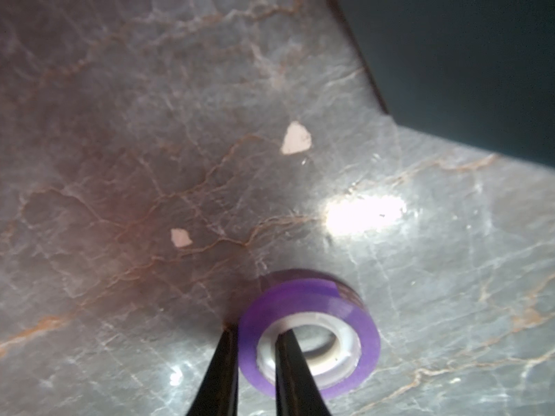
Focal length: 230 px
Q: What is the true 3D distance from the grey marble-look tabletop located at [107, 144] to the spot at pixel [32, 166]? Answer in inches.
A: Close to 1.0 in.
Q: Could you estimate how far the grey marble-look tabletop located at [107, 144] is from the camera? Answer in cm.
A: 6.4 cm or so.
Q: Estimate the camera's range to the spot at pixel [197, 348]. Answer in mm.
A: Approximately 97 mm.
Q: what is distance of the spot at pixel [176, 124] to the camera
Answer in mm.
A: I'd estimate 64 mm.
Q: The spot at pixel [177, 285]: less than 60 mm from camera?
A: No
